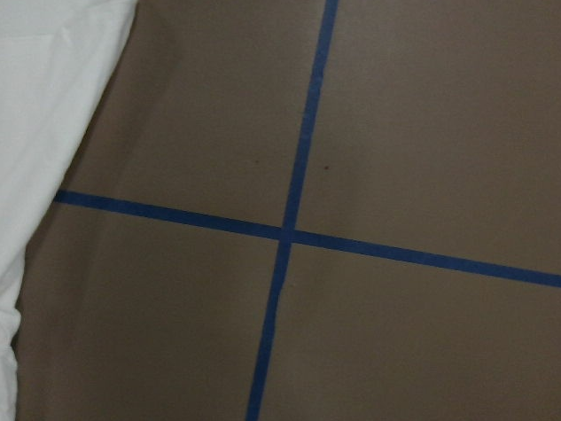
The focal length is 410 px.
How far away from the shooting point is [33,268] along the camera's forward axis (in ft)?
1.00

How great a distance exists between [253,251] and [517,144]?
0.752 ft

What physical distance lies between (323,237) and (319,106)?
103 mm

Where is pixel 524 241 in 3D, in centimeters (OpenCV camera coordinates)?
(19.6, 2.5, 32.8)

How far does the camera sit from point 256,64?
320 mm

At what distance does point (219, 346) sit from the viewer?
0.31 metres

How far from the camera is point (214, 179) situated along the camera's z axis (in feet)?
1.03

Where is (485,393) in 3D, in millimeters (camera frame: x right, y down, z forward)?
(162, 145, 323)

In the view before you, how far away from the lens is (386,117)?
32.4 centimetres

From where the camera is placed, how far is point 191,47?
0.32 metres

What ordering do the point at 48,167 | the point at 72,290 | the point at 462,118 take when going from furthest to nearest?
1. the point at 462,118
2. the point at 72,290
3. the point at 48,167

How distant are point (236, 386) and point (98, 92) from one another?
23.9 centimetres

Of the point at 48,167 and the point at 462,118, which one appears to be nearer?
the point at 48,167

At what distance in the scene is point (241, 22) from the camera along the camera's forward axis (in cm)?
32.0

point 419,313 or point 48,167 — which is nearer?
point 48,167

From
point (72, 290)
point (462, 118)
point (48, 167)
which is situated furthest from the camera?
point (462, 118)

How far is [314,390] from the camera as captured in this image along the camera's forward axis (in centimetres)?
31.4

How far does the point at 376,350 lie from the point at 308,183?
0.460 feet

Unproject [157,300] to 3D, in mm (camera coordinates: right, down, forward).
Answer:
(-93, 68, 310)

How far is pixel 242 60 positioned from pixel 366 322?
0.23 meters

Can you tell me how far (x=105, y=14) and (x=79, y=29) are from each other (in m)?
0.02

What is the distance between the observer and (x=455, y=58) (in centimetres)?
32.9
